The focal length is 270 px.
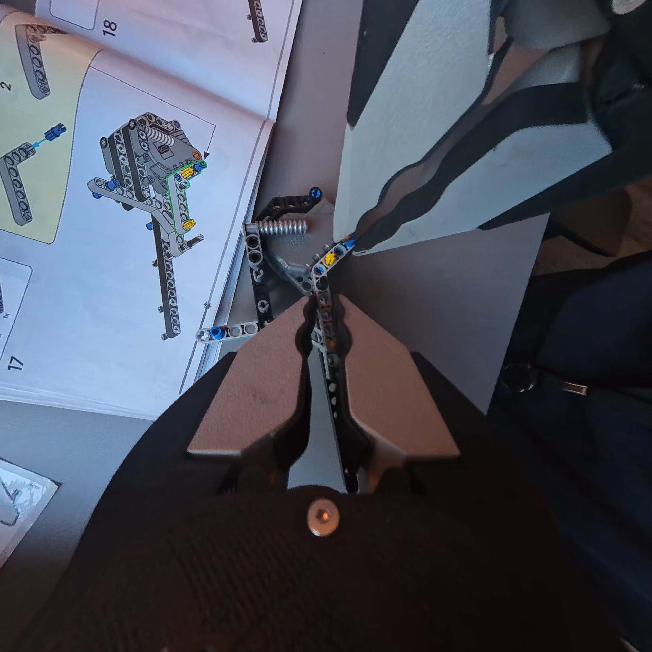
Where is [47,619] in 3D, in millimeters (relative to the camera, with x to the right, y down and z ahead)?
(-43, 45, 42)

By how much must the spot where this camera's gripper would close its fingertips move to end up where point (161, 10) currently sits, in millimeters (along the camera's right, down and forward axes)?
(-94, -166, 4)

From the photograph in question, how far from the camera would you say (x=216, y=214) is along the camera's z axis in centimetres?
15.5

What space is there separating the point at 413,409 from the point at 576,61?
10.1 centimetres

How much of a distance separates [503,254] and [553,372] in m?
0.116

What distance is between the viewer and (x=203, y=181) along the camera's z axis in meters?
0.150

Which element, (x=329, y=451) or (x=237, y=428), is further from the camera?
(x=329, y=451)

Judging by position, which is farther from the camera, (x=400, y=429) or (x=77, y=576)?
(x=400, y=429)

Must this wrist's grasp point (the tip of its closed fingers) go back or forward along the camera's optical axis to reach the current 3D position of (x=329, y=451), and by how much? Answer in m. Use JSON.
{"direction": "forward", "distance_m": 0.031}

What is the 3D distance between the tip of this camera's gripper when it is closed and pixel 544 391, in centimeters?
22.4

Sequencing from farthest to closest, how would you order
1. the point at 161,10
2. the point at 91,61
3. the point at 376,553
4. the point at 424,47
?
the point at 161,10, the point at 91,61, the point at 424,47, the point at 376,553

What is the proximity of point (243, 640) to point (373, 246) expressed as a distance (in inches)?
5.04

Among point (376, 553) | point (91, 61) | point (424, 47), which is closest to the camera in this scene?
point (376, 553)

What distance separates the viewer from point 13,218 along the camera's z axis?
5.42 inches

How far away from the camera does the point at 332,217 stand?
0.151 m

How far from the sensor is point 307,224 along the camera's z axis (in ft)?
0.464

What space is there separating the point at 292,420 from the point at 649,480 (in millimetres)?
264

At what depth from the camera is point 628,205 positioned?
0.367 meters

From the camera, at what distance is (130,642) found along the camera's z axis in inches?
1.47

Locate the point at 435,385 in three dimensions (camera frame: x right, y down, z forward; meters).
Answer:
(0.033, 0.018, 0.082)

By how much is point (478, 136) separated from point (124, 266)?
172mm

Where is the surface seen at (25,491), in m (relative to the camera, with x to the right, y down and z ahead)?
(-0.156, 0.086, 0.142)

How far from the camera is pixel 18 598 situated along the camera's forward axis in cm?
14.1

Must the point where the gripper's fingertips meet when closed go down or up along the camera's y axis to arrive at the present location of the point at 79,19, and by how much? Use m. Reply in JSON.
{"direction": "up", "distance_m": 0.149}

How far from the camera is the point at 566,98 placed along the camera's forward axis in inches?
2.82

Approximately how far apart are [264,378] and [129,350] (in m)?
0.114

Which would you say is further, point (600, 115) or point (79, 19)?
point (79, 19)
